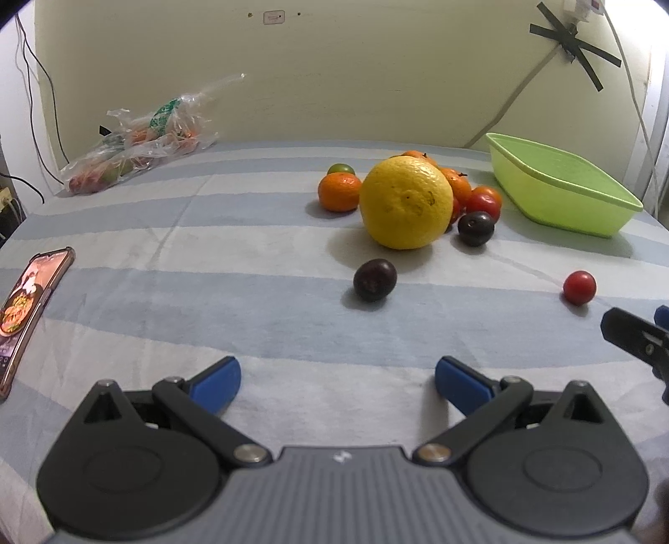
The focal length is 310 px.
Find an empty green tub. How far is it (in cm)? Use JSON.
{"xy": [560, 184], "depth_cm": 21.2}
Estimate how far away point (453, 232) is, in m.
0.240
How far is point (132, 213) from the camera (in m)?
0.276
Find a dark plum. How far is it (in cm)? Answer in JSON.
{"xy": [476, 228], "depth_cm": 21.5}
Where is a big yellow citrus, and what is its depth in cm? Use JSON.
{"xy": [406, 203], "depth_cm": 18.8}
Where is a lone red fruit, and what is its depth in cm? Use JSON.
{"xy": [579, 287], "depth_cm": 17.1}
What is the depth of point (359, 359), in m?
0.156
